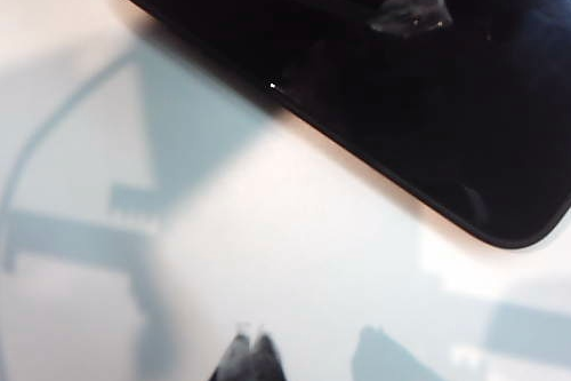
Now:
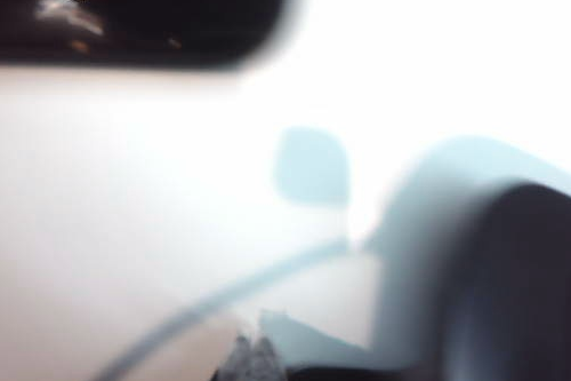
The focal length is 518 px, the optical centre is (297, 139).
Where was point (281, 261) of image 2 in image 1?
out of view
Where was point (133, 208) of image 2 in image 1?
out of view
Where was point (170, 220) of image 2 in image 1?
out of view
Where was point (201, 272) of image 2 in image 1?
out of view
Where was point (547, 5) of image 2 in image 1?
out of view
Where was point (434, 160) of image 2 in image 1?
out of view
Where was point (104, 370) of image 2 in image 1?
out of view
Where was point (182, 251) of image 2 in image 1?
out of view
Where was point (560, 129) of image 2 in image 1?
out of view
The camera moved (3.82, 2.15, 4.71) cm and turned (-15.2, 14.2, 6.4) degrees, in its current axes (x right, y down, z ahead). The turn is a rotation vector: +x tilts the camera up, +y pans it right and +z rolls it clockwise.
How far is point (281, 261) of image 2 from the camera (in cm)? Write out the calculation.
Match in image 1: out of view, so can't triangulate
Depth by eye ≈ 11.2 cm
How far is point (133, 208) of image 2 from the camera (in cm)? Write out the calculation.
Match in image 1: out of view, so can't triangulate
Depth by eye ≈ 11.1 cm
